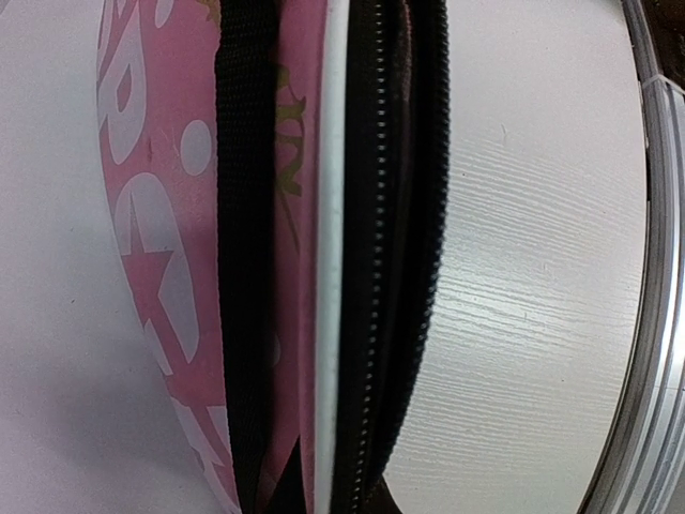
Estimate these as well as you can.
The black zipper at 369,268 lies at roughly 59 millimetres from the camera.
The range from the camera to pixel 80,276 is 209 millimetres.
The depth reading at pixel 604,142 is 230 millimetres.
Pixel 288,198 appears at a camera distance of 82 millimetres.
